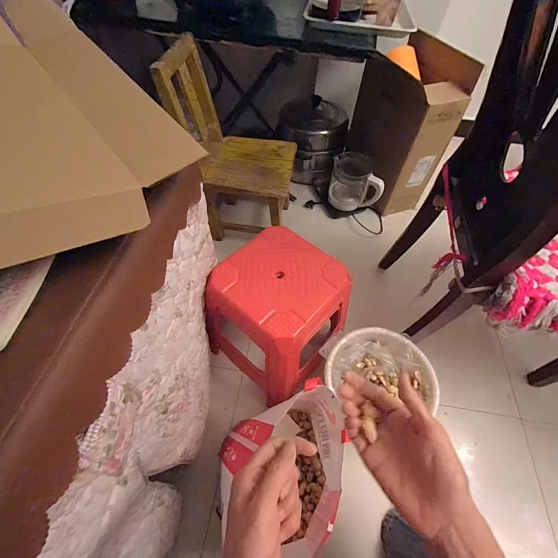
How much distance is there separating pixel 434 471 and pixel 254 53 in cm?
166.2

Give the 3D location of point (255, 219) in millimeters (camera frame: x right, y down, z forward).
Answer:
(-102, -261, 1282)

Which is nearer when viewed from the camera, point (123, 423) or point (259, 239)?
point (123, 423)

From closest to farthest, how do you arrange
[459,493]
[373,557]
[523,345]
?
[459,493]
[373,557]
[523,345]

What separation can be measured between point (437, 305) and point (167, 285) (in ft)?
1.961

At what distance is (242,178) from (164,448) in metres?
0.798

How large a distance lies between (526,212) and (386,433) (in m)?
0.450

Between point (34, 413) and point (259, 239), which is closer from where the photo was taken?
point (34, 413)

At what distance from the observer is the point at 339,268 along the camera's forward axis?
0.648 m

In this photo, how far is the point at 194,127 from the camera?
36.09 inches

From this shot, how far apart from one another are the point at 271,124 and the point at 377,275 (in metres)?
1.007

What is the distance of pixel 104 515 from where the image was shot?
325 mm

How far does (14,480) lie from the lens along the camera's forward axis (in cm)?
20.5

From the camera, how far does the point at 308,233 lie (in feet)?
4.350

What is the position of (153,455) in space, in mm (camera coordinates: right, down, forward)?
(-201, 282, 469)

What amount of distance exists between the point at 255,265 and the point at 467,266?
45.8 centimetres

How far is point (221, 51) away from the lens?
1.331 m

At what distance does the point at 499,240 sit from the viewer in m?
0.552

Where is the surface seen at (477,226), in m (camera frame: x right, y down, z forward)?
(0.430, -0.114, 0.637)

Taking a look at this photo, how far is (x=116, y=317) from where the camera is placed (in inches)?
11.33

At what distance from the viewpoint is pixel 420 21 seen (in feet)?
4.038

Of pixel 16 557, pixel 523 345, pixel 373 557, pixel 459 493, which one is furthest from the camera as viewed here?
pixel 523 345

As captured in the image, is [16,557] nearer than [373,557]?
Yes
